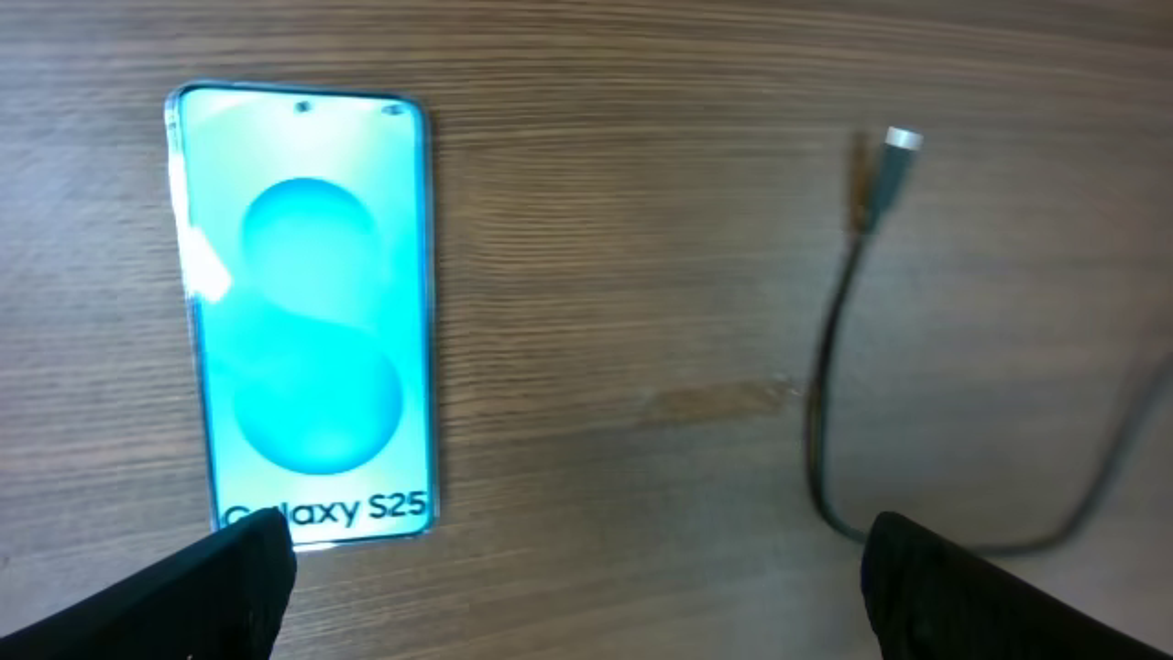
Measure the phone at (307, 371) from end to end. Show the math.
Real span ≈ 14.6 cm
Edges: (295, 89), (316, 547)
Apparent span = √((316 − 295)² + (547 − 89)²) = 458 px
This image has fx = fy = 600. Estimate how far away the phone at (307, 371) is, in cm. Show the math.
Distance from the camera = focal length × real span ÷ apparent span = 600 × 14.6 ÷ 458 = 19.1 cm
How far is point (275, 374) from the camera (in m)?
0.185
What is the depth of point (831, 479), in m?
0.262
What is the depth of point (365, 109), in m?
0.178
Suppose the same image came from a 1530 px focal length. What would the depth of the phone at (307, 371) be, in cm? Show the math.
Distance from the camera = focal length × real span ÷ apparent span = 1530 × 14.6 ÷ 458 = 48.8 cm
